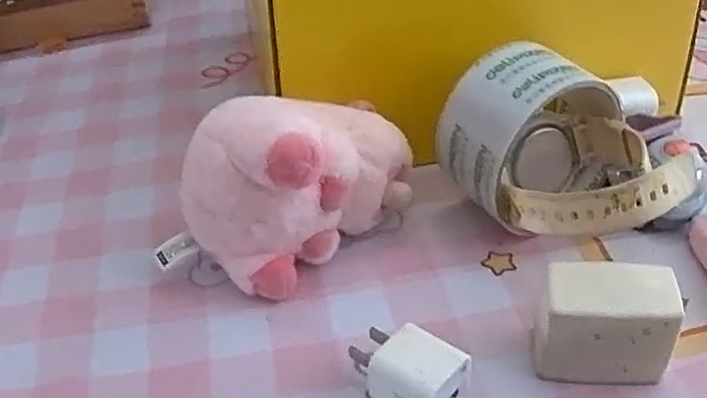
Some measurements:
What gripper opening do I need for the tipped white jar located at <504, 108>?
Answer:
Around 10.0cm across.
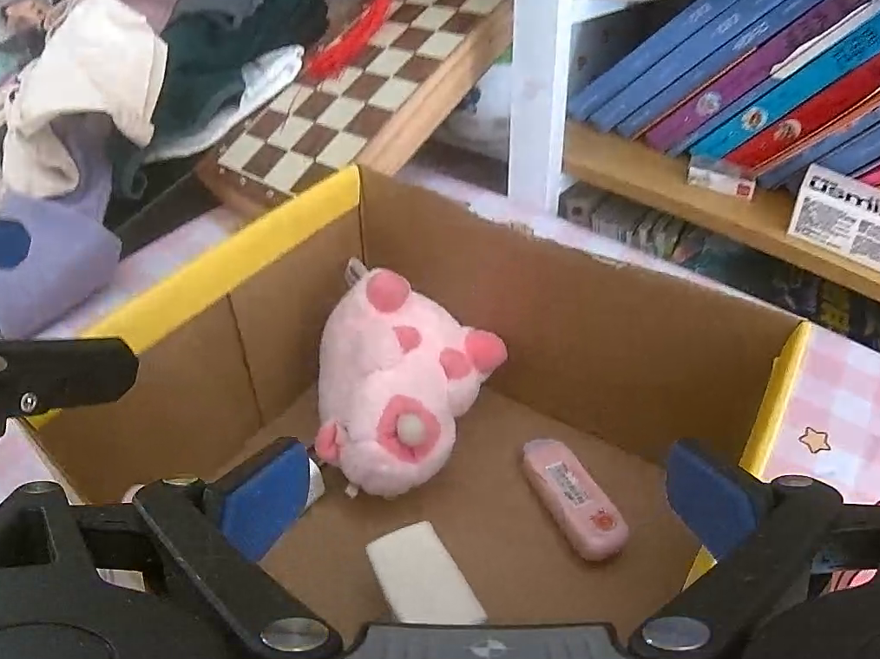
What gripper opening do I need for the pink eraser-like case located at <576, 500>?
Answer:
Around 2.7cm across.
